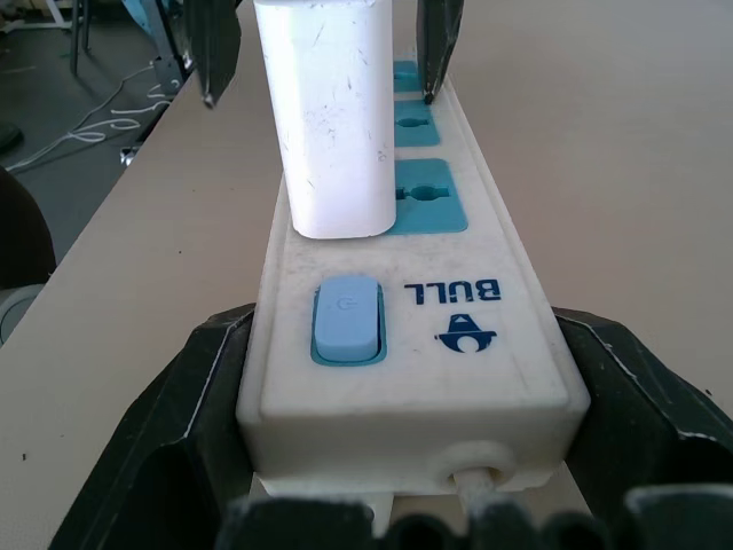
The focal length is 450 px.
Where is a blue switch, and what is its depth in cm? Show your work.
Pixel: (346, 315)
Endpoints: (315, 319), (378, 319)
Span in the image = 378 - 315 = 63 px
Real span ~ 1.1 cm
Distance = focal length * real span / span in the image = 450 * 1.1 / 63 = 7.9 cm
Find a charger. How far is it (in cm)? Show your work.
Pixel: (332, 114)
Endpoints: (275, 120), (392, 118)
Span in the image = sqrt((392 - 275)**2 + (120 - 118)**2) = 117 px
Real span ~ 2.2 cm
Distance = focal length * real span / span in the image = 450 * 2.2 / 117 = 8.5 cm
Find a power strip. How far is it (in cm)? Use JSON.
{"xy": [459, 367], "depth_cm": 7.2}
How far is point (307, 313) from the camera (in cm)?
8.1
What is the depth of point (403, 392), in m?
0.069
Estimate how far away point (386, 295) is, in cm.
8.4
